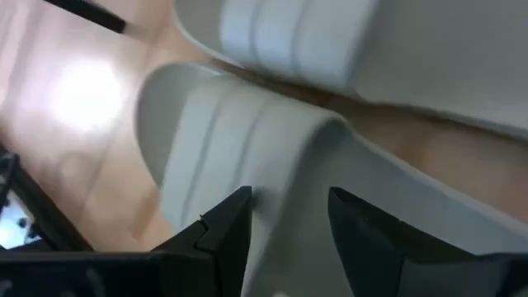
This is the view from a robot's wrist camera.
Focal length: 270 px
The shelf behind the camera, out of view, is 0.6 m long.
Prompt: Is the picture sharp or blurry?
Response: The picture is rather blurry, with soft edges on most things.

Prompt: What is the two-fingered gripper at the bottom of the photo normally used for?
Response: Grasping and holding objects

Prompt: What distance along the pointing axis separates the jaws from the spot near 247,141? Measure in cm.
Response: 1.7

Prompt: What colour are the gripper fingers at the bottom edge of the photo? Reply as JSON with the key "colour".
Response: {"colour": "black"}

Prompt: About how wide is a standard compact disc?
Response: A standard compact disc is about 12 cm across.

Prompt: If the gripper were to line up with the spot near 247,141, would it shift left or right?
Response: left

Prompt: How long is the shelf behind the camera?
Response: 0.6 m

